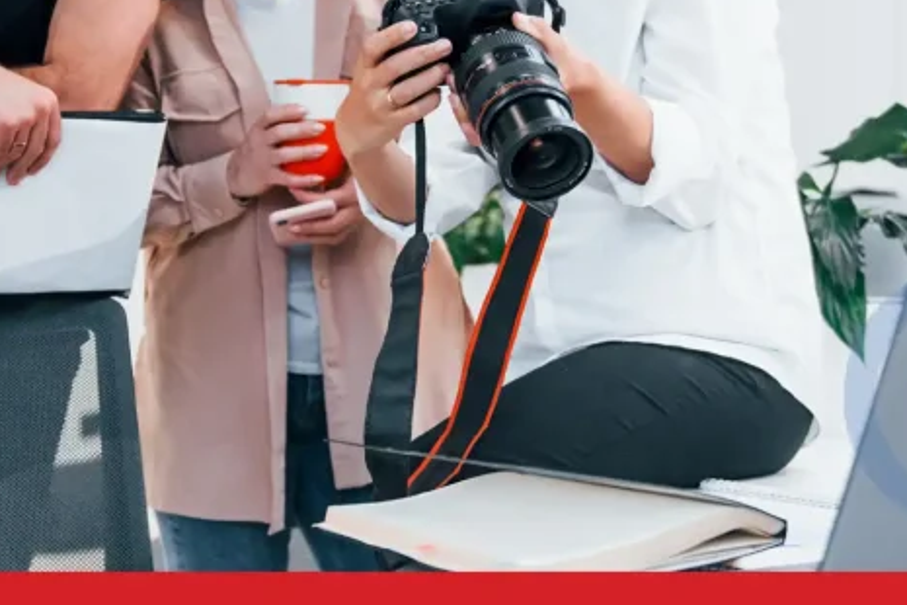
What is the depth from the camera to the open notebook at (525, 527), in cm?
98.3
